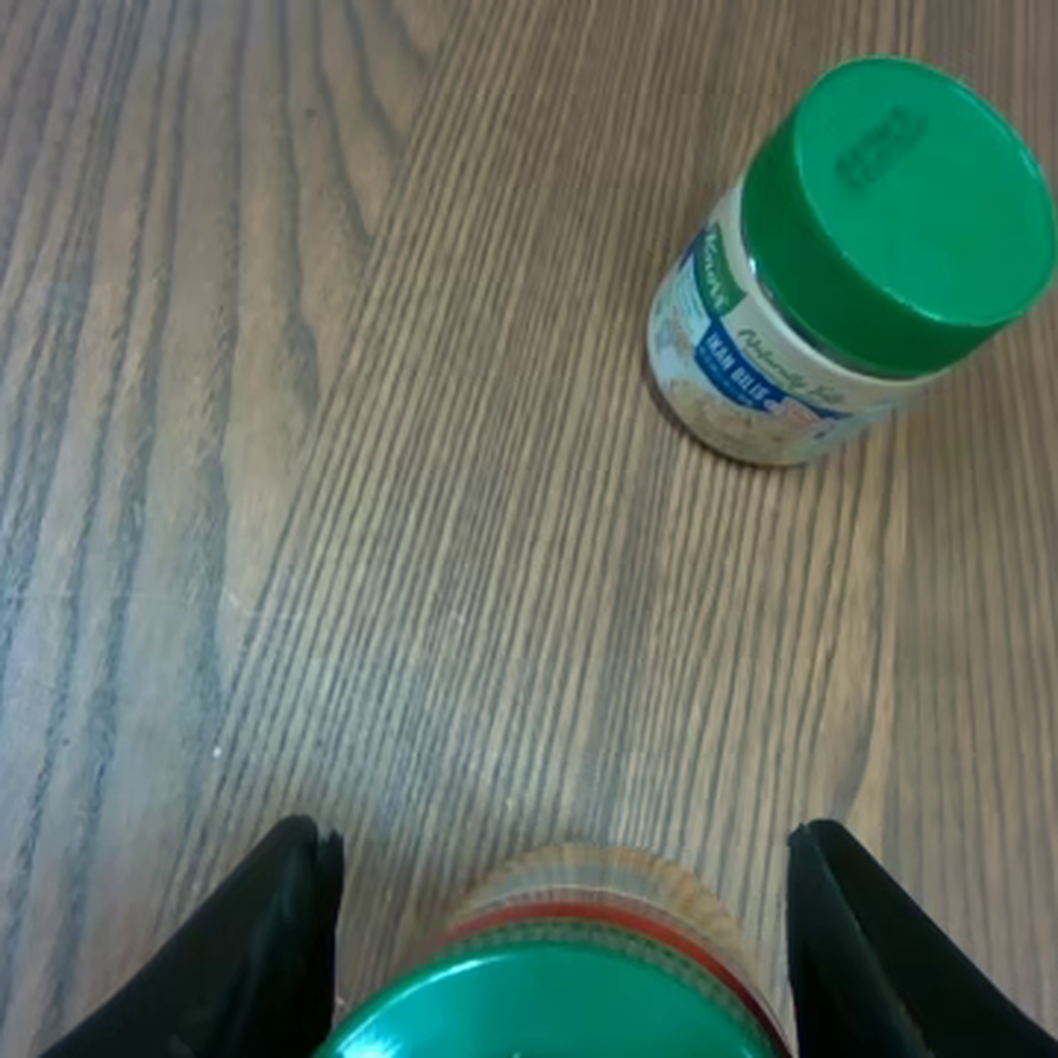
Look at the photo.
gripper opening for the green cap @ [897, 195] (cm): 6.1
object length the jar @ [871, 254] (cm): 10.0
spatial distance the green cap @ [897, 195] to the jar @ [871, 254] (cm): 1.8
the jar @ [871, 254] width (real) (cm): 6.0
